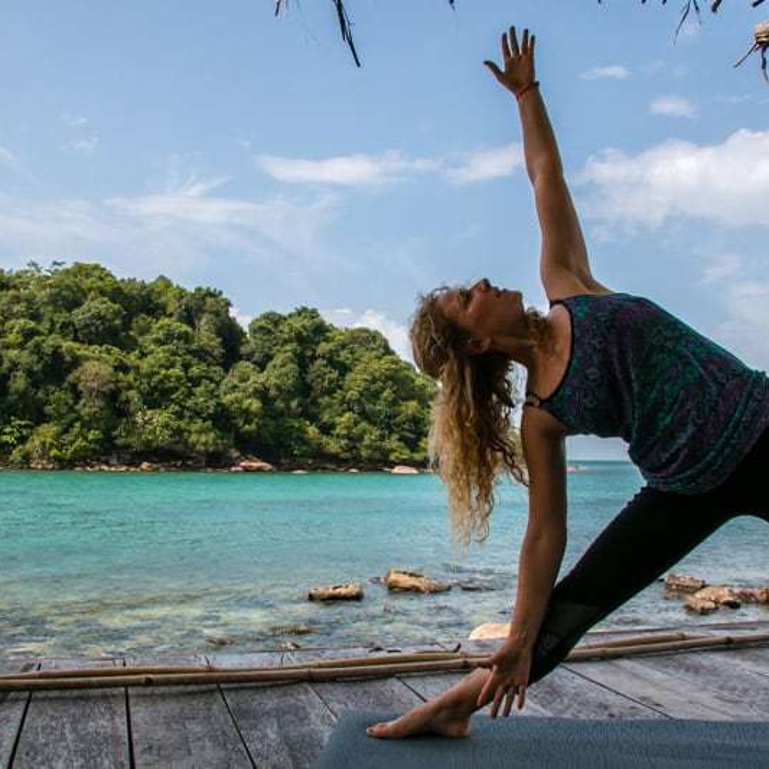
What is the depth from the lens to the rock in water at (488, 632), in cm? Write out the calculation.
Edges: (469, 632), (508, 631)
Physical span parallel to the image plane ≈ 26.3 cm
Span in the image = √((508 - 469)² + (632 - 631)²) = 39 px
Focal length ≈ 880 px
Distance = focal length × physical span / span in the image = 880 × 26.3 / 39 = 593.4 cm
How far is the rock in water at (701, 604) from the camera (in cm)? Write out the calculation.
Edges: (683, 601), (717, 611)
Physical span parallel to the image plane ≈ 37.9 cm
Span in the image = √((717 - 683)² + (611 - 601)²) = 35 px
Distance = focal length × physical span / span in the image = 880 × 37.9 / 35 = 952.9 cm
